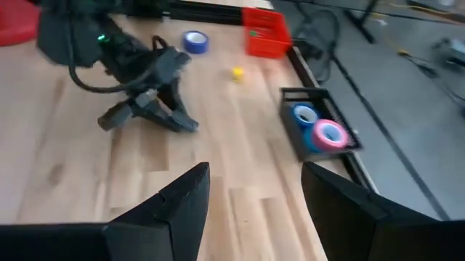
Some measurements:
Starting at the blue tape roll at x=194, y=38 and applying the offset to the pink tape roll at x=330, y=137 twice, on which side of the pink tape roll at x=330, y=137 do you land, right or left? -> right
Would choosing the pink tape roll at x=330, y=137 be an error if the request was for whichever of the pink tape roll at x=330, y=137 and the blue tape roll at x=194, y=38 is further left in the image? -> yes
